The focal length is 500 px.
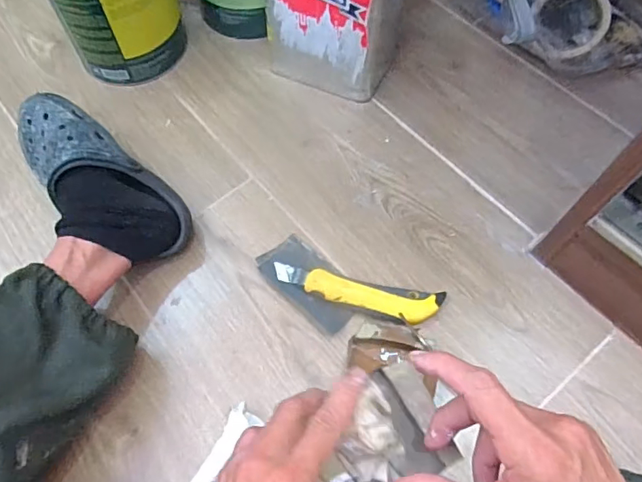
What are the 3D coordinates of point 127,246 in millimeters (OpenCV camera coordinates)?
(-203, 6, 513)

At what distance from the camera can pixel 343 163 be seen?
2.111 feet

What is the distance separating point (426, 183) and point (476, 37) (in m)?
0.27

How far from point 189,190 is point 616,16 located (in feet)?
1.97

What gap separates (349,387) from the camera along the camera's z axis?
1.066 ft

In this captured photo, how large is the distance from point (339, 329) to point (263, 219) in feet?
0.53

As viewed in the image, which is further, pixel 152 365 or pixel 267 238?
pixel 267 238

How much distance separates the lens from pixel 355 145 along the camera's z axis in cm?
66.1

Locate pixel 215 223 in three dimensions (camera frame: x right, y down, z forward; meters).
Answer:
(-0.129, -0.021, 0.604)

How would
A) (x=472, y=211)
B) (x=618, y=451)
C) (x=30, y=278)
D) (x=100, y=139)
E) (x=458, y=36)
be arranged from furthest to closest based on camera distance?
(x=458, y=36) → (x=472, y=211) → (x=100, y=139) → (x=618, y=451) → (x=30, y=278)

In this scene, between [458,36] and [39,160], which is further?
[458,36]

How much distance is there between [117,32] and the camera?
61.9cm

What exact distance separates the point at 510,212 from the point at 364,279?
19.9cm

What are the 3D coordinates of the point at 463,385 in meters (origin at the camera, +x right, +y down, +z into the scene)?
(0.076, 0.077, 0.276)

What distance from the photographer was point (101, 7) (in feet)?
1.92

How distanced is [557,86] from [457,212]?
25.1 cm

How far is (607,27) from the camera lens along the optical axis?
2.208ft

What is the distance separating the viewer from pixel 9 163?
63.3 centimetres

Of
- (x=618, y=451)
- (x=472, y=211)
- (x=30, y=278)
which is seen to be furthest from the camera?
(x=472, y=211)

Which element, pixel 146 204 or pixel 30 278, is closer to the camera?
pixel 30 278

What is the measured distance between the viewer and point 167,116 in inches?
26.70

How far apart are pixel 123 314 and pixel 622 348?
53.5 cm

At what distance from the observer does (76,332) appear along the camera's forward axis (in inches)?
17.40
